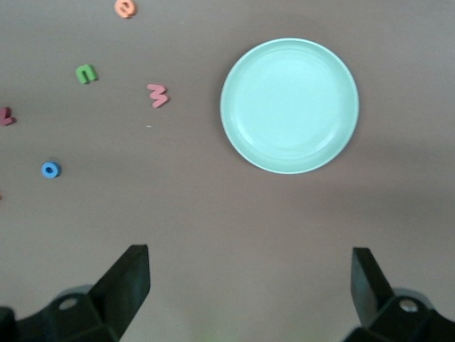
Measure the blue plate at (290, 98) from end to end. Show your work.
Real size ≈ 19.8 cm
Edges: (220, 106), (358, 106)
Size in pixels = 358 − 220 = 138 px
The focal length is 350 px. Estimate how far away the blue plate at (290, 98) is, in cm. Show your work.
Distance = focal length × real size ÷ size in pixels = 350 × 19.8 ÷ 138 = 50.2 cm
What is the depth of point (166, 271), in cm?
58.3
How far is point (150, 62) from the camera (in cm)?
50.8
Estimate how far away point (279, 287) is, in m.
0.589
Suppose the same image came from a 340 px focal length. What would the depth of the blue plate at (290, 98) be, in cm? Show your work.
Distance = focal length × real size ÷ size in pixels = 340 × 19.8 ÷ 138 = 48.8 cm
